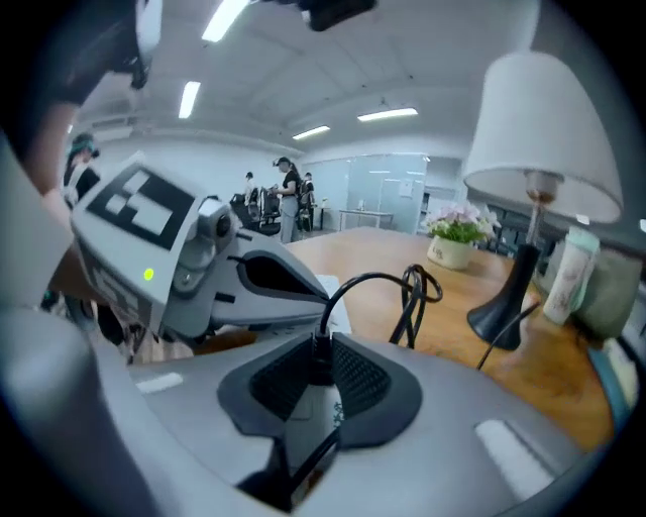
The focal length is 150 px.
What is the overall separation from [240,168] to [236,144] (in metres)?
0.726

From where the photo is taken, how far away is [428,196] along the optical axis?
12.040 feet

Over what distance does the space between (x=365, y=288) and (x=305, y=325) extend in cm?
16.9

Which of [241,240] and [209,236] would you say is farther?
[241,240]

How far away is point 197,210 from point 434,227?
0.470 meters

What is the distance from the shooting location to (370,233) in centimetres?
77.1

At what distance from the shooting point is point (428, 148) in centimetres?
291.6

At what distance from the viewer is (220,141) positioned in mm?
3215

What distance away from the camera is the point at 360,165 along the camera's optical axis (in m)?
3.999

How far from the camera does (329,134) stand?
4.227 meters

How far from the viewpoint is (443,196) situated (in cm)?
345.3

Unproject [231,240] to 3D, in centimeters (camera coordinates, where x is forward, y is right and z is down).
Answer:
(11.8, -7.7, -1.5)

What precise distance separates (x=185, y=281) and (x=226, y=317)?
3.5 cm

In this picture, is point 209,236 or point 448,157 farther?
point 448,157

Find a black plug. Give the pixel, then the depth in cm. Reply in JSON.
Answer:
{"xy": [320, 352], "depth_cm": 9.7}

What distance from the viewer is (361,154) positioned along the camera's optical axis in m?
3.899

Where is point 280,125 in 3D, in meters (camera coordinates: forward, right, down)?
(3.963, -1.379, -4.302)

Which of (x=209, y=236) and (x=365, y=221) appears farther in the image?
(x=365, y=221)
